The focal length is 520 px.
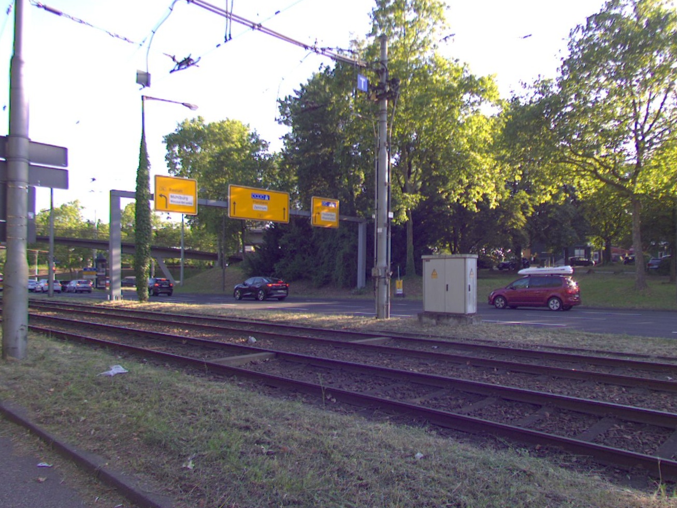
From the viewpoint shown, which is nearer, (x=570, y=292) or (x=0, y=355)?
(x=0, y=355)

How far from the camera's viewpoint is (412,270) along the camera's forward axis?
40039 millimetres

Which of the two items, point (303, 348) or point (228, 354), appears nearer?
point (228, 354)

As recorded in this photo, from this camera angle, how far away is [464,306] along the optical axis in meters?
12.7

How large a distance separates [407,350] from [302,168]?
40645 mm

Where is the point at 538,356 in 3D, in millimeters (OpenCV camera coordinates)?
(3710, 1851, 9307)

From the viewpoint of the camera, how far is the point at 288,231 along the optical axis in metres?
53.8

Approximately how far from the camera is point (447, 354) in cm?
1011

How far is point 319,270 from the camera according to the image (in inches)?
1807

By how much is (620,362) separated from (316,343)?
6.11 metres

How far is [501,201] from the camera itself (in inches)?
1642

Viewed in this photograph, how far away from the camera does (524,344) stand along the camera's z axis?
1030 centimetres

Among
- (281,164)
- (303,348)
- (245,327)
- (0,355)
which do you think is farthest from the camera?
(281,164)

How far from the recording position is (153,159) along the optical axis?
95.9ft

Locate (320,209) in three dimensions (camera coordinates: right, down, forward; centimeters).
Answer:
(-123, -307, 3717)

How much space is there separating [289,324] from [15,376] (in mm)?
9206

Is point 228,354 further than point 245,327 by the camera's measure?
No

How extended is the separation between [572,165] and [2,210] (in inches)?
1268

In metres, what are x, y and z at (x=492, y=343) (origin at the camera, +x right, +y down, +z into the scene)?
(3.32, 1.86, 10.87)

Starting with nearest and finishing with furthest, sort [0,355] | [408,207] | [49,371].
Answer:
[49,371] < [0,355] < [408,207]

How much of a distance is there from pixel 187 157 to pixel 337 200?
33.5 m

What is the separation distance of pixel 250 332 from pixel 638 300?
2101cm

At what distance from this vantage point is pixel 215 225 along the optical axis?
56.7 metres
